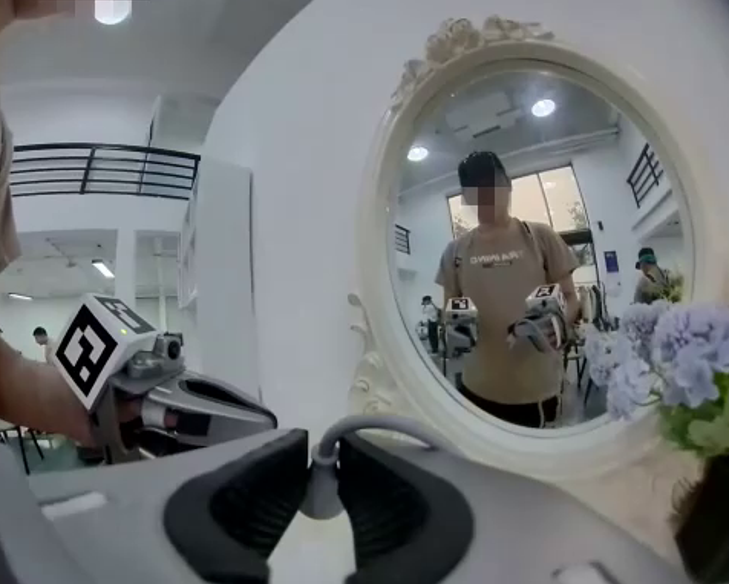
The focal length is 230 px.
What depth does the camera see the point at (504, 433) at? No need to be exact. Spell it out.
twenty-eight centimetres
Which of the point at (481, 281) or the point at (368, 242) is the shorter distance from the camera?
the point at (481, 281)
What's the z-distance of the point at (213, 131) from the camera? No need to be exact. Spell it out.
two hundred eight centimetres
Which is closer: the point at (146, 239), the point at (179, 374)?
the point at (179, 374)
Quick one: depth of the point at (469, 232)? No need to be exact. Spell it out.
thirty-six centimetres
